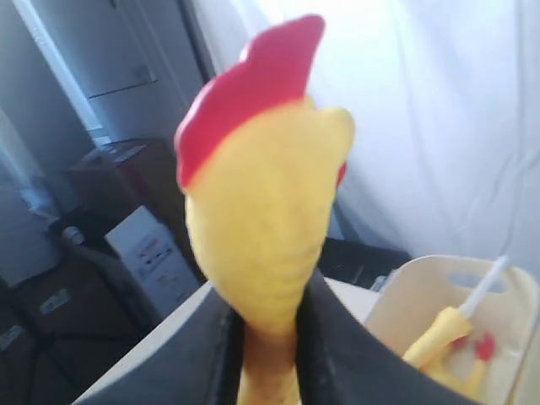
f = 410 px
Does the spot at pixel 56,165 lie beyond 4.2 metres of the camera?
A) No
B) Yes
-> A
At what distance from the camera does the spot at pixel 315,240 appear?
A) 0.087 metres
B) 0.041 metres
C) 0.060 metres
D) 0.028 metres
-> A
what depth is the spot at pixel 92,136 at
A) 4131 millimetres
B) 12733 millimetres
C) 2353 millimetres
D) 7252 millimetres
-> C
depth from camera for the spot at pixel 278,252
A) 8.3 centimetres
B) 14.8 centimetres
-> A
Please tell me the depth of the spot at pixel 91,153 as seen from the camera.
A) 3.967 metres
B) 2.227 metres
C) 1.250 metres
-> B
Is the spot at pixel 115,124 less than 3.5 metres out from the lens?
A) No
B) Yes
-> B
